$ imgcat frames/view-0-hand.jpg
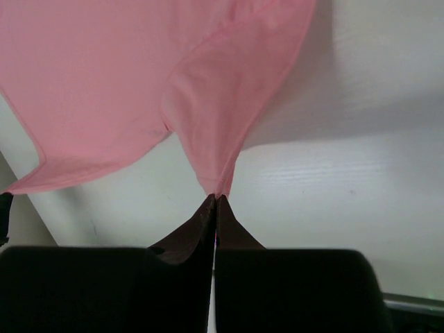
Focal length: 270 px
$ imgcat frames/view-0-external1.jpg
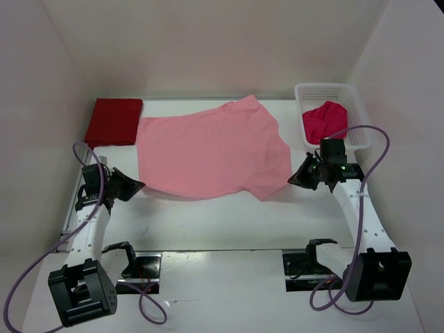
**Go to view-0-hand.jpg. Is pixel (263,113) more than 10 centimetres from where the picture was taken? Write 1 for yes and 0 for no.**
1

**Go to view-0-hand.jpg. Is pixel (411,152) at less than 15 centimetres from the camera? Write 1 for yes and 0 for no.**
0

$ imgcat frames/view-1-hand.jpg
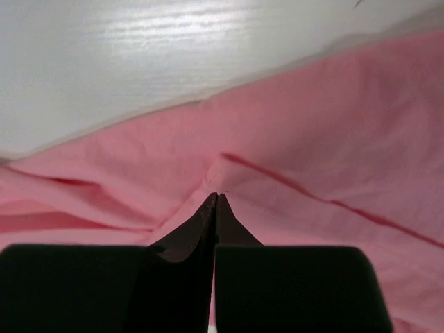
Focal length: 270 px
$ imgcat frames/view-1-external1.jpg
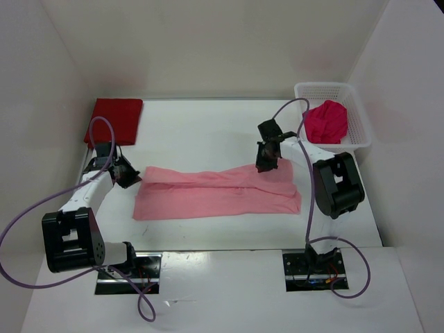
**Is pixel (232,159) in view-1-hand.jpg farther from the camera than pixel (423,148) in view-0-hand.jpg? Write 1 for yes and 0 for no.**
0

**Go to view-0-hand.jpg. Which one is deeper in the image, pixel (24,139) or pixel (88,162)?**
pixel (24,139)

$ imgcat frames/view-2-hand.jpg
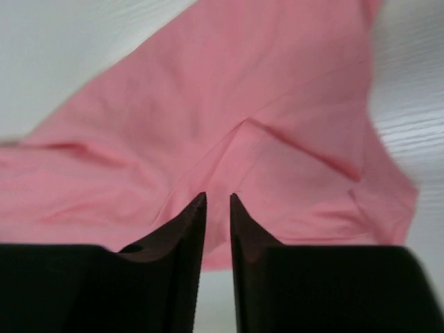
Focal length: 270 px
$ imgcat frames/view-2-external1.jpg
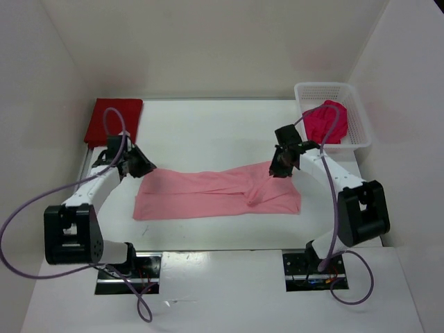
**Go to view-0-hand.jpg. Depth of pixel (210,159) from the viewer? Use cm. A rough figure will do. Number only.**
29

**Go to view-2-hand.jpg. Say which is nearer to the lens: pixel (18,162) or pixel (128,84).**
pixel (128,84)

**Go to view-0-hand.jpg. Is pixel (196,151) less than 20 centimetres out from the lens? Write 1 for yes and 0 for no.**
0

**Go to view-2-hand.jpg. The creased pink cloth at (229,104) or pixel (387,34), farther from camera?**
creased pink cloth at (229,104)

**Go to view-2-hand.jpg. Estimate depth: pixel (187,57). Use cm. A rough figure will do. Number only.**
18

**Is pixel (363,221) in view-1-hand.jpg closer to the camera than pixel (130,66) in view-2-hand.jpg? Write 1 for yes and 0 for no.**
1

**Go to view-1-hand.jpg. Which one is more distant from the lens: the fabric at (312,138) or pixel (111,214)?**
pixel (111,214)

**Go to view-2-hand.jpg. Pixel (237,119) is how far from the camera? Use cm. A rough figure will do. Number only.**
19

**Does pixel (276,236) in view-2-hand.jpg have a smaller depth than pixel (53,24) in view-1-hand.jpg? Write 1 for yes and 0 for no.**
0

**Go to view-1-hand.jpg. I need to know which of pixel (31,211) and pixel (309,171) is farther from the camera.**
pixel (31,211)

